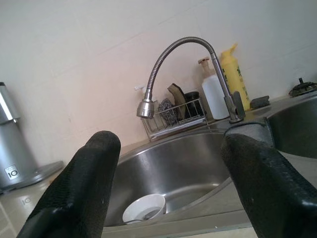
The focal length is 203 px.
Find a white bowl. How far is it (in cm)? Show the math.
Position in the image: (144, 209)
Opposite edges: (123, 214), (165, 202)
Span in the image = sqrt((165 - 123)**2 + (214 - 202)**2) = 44 px
True span ~ 11.7 cm
Distance from the camera = focal length * true span / span in the image = 203 * 11.7 / 44 = 54.0 cm
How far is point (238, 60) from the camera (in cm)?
59.5
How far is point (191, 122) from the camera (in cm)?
59.9
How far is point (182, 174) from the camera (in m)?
0.59
